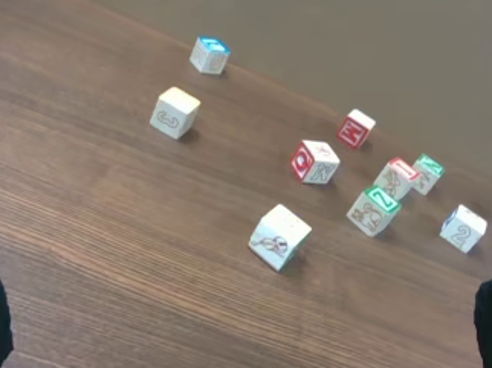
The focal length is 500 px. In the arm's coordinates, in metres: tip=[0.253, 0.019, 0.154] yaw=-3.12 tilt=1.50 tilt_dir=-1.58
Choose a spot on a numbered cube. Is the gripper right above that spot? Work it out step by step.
Numbered cube: pixel (283, 231)
Where the gripper would land: below the picture
Error right in the picture ~ 0.085 m
Error up in the picture ~ 0.196 m
Picture right, in the arm's axes = (cos(yaw), sin(yaw)) = (cos(-3.12), sin(-3.12)) = (-1.000, -0.022)
Picture up, in the arm's axes = (-sin(yaw), cos(yaw)) = (0.022, -1.000)
Move = error right * picture right + error up * picture up = 0.085 * (-1.000, -0.022) + 0.196 * (0.022, -1.000) = (-0.081, -0.198) m
New position = tip + move = (0.253, 0.019) + (-0.081, -0.198) = (0.172, -0.179) m
Length of the move = sqrt((-0.081)**2 + (-0.198)**2) = 0.214 m
Lined up (within 0.02 m)? 0.214 >= 0.02, so no
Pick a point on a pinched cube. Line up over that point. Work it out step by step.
Pinched cube: pixel (375, 211)
Where the gripper would land: below the picture
Error right in the picture ~ 0.181 m
Error up in the picture ~ 0.270 m
Picture right, in the arm's axes = (cos(yaw), sin(yaw)) = (cos(-3.12), sin(-3.12)) = (-1.000, -0.022)
Picture up, in the arm's axes = (-sin(yaw), cos(yaw)) = (0.022, -1.000)
Move = error right * picture right + error up * picture up = 0.181 * (-1.000, -0.022) + 0.270 * (0.022, -1.000) = (-0.175, -0.274) m
New position = tip + move = (0.253, 0.019) + (-0.175, -0.274) = (0.078, -0.255) m
Length of the move = sqrt((-0.175)**2 + (-0.274)**2) = 0.325 m
Lined up before the move (within 0.02 m)? 0.325 >= 0.02, so no
